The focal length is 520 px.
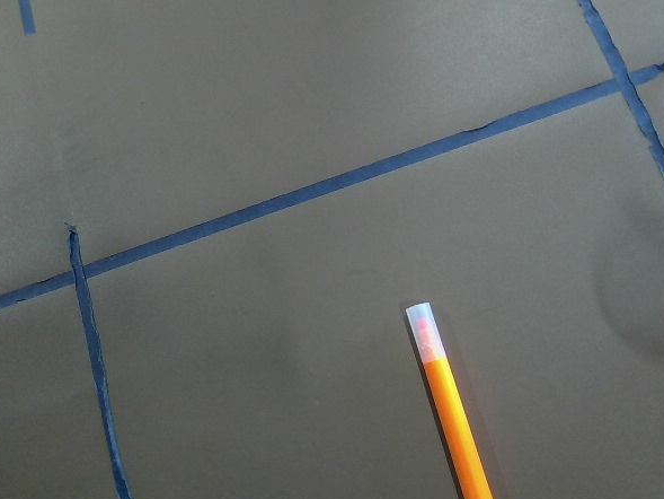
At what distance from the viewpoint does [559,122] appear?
350 millimetres

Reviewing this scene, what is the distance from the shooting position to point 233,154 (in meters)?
0.383

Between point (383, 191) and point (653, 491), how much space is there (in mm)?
244

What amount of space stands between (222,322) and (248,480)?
0.103 metres

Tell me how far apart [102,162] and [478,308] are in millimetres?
293

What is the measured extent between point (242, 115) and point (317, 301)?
0.488 feet

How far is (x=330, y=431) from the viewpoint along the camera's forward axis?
0.335 m

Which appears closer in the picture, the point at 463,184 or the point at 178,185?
the point at 463,184

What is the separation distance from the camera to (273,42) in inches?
15.57

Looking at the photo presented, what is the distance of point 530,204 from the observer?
13.48 inches

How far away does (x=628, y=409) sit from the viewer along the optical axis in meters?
0.309

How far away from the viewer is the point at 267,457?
338 millimetres

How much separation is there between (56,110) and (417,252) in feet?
0.984

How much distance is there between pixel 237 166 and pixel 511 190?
192 mm

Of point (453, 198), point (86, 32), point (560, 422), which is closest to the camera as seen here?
point (560, 422)

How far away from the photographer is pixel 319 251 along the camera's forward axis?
359 mm

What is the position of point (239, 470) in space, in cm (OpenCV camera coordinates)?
(-6.0, 14.3, 33.9)

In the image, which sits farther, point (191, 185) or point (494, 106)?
point (191, 185)

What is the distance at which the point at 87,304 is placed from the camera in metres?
0.378

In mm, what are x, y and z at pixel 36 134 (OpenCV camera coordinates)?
(-229, -89, 413)

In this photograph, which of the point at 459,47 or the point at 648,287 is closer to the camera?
the point at 648,287

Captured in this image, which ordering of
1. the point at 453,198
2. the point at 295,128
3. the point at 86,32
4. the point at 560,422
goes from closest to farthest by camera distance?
the point at 560,422 < the point at 453,198 < the point at 295,128 < the point at 86,32

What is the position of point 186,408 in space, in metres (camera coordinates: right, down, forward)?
(-0.097, 0.106, 0.353)
